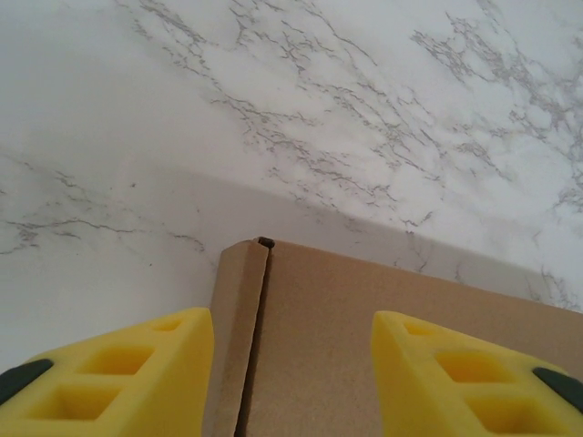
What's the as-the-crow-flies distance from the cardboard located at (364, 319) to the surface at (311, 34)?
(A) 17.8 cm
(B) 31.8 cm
A
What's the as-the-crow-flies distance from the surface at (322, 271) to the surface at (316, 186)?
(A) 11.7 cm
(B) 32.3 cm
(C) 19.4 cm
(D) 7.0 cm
D
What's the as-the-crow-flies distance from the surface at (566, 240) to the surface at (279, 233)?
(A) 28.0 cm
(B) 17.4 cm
A
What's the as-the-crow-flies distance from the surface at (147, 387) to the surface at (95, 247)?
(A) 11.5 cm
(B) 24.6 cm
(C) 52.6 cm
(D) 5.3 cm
A
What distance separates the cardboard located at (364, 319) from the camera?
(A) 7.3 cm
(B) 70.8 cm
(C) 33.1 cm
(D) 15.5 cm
D
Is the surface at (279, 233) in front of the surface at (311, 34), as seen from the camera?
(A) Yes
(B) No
A
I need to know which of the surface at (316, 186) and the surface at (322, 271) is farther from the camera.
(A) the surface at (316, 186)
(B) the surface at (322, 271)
A
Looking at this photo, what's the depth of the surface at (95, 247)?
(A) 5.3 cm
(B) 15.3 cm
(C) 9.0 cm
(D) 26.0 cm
B
